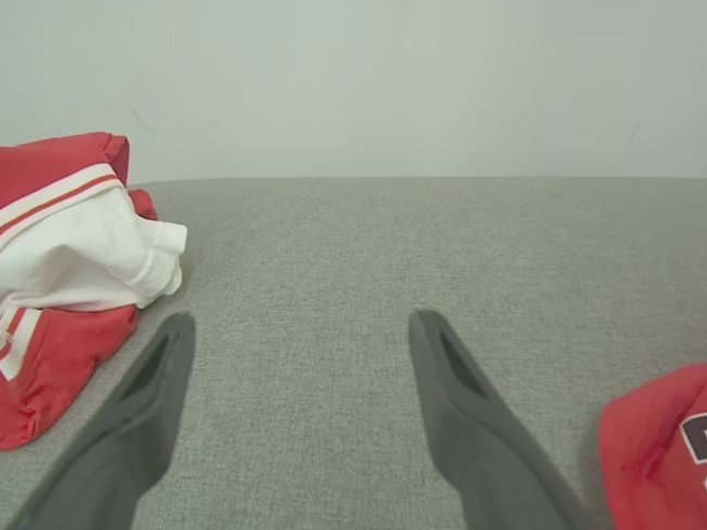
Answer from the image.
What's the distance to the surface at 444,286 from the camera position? 12.2 in or so.
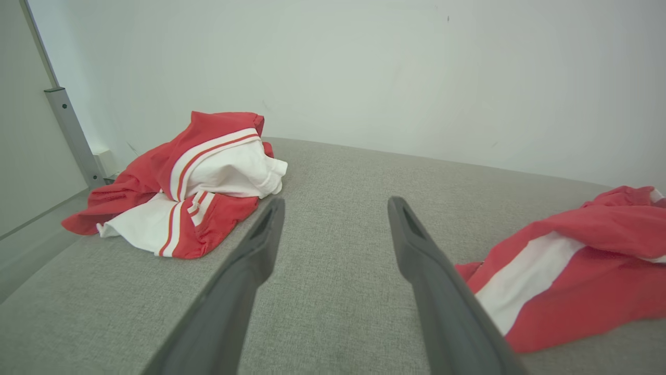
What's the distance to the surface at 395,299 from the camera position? 8.4 in or so.
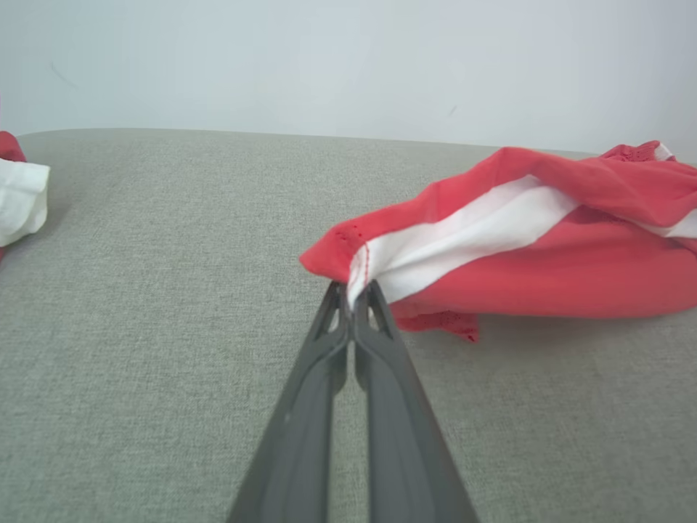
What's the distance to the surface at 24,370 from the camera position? 6.1 in or so.
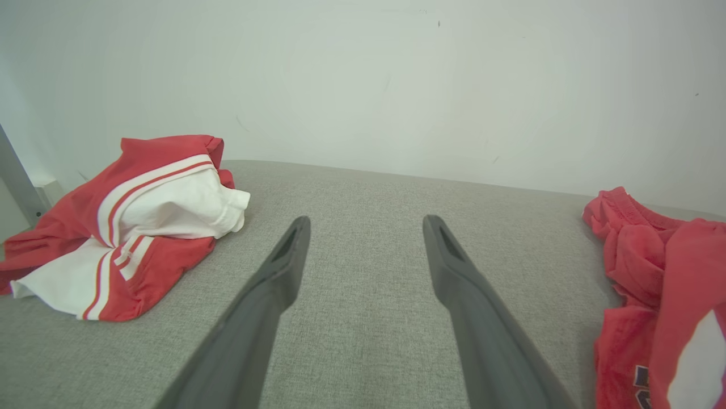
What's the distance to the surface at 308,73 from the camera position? 22.0 in or so.
